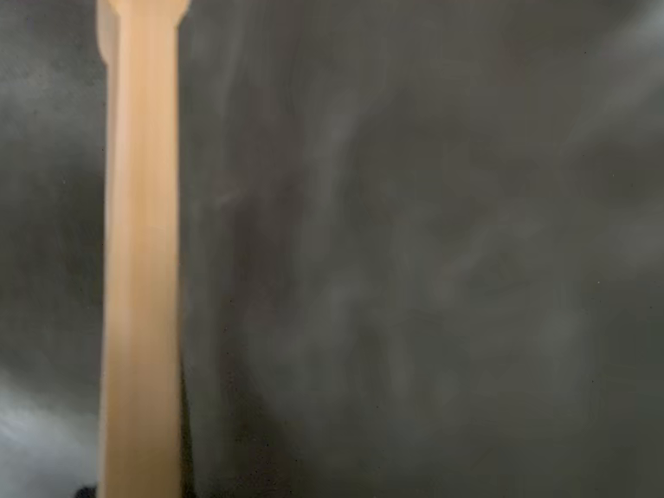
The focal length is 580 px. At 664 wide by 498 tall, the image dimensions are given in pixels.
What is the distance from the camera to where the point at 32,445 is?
0.138 metres

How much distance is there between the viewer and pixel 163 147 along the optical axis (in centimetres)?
6.9

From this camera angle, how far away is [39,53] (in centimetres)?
14.9

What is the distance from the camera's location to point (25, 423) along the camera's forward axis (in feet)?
0.452

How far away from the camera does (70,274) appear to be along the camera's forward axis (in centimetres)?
14.8

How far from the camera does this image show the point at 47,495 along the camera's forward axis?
0.139 metres

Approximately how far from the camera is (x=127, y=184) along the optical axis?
0.217 feet

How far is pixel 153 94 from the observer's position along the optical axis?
0.069 m

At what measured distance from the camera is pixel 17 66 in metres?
0.144
